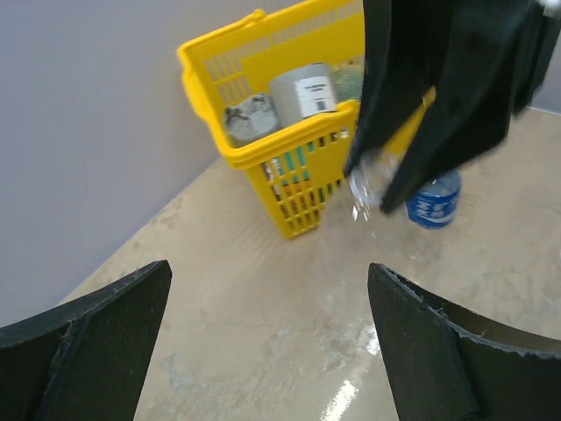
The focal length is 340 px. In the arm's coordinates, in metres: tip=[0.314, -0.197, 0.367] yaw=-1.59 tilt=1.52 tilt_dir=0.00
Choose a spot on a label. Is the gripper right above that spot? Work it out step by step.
Label: at (316, 98)
Where the gripper would land: (339, 409)
Offset right in the picture ≈ 0.019 m (measured parallel to the ground, though from here the point appears left of the landing spot)
Offset up in the picture ≈ 0.402 m
Picture right, in the arm's axes = (cos(yaw), sin(yaw)) = (cos(-1.59), sin(-1.59)) = (-0.019, -1.000)
Picture up, in the arm's axes = (-sin(yaw), cos(yaw)) = (1.000, -0.019)
Move = offset right × picture right + offset up × picture up = 0.019 × (-0.019, -1.000) + 0.402 × (1.000, -0.019) = (0.402, -0.027) m
New position = tip + move = (0.314, -0.197) + (0.402, -0.027) = (0.716, -0.224) m
Length of the move = √(0.402² + (-0.027)²) = 0.403 m
Lined up (within 0.02 m)? 0.403 ≥ 0.02, so no
